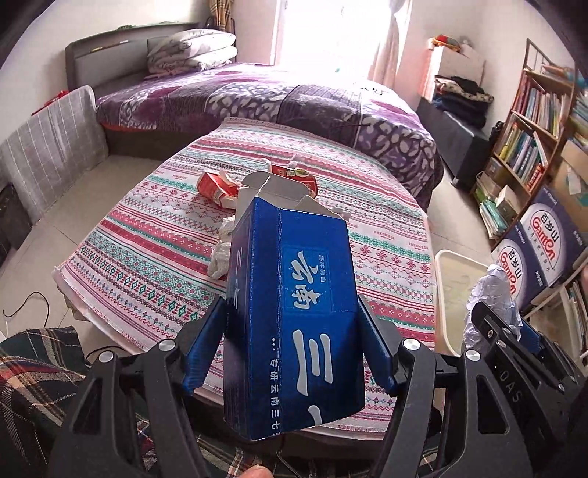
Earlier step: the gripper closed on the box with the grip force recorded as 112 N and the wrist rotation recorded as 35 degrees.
How far away does the open blue carton @ column 294, row 305 sit from the point where this was shot?
9.2 cm
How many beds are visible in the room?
One bed.
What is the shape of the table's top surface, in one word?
Rectangular.
What's the z-distance of the patterned table @ column 147, row 257 from the camera?
29.5 cm
Are the camera and the surface at column 172, row 314 separated by more than 10 cm?
yes
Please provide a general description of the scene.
The photo shows a bedroom in which a black gripper holds a dark blue box with white Chinese characters in front of a table covered by a patterned cloth. Behind the table is a bed with purple floral bedding beneath a bright window. A bookshelf filled with books and several cardboard boxes stand on the right.
Need depth of the surface at column 140, row 124 from the camera.
77.5 cm
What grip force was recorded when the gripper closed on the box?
The recorded grip force was 112 N.
